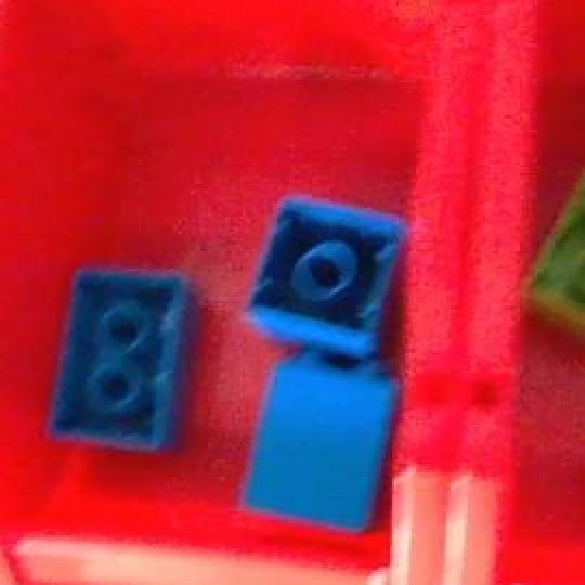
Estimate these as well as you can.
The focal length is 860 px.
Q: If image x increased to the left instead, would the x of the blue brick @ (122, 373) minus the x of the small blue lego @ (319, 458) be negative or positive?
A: positive
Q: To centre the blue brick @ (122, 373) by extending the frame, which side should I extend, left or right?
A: left
